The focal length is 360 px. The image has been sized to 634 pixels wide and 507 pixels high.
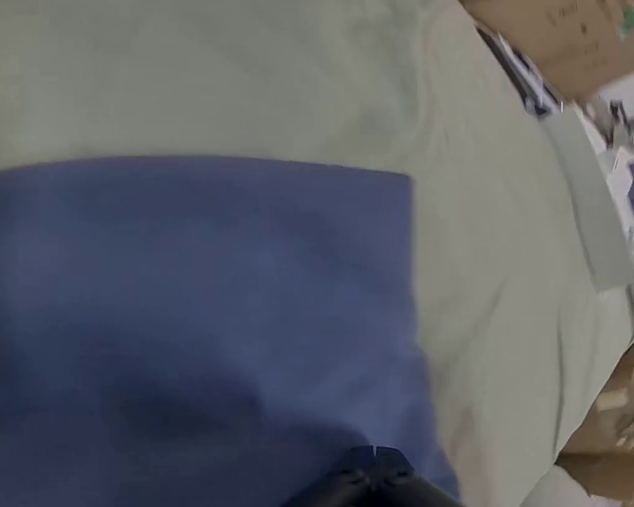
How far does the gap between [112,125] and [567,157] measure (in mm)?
517

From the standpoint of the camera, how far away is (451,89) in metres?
0.28

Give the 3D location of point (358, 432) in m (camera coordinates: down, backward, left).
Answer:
(0.067, -0.122, -0.014)

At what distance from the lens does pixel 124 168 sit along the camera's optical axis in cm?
11.6

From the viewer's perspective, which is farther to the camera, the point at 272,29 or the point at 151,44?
the point at 272,29

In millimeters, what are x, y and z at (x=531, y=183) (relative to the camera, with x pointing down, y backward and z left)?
(-80, -323, -220)

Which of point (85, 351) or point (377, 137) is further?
point (377, 137)

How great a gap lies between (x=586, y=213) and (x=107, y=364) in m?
0.52

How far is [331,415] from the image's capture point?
0.12m

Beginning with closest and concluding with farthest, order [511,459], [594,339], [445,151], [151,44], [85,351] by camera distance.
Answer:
[85,351] → [151,44] → [511,459] → [445,151] → [594,339]

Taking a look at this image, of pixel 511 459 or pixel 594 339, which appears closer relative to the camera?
pixel 511 459

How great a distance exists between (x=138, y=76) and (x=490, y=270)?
0.23 meters

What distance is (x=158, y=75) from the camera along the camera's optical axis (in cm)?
13.7

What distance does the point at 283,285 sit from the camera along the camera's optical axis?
13.3cm

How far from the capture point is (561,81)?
643 millimetres

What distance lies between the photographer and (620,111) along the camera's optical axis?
3.101 feet

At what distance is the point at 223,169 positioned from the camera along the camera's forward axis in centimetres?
13.3

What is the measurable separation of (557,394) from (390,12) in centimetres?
36.5

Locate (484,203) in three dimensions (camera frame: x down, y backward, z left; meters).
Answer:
(-0.040, -0.247, -0.125)

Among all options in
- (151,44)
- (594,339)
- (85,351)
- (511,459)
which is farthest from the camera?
(594,339)

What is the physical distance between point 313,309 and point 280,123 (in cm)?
9.0

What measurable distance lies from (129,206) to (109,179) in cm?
1.3

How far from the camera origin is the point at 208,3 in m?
0.17
